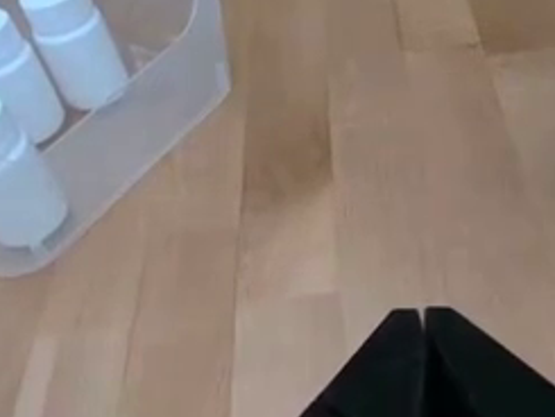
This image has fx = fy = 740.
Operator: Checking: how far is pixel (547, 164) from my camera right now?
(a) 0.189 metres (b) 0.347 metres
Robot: b
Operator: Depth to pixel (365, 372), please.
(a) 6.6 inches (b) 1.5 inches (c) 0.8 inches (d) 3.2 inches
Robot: d
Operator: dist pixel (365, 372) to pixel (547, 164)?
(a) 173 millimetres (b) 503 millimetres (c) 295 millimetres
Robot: c
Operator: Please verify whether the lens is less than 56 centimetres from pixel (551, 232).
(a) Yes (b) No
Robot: a
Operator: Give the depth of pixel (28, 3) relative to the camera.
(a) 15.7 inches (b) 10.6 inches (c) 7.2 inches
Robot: a
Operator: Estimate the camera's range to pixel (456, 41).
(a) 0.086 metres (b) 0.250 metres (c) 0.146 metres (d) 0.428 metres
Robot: d
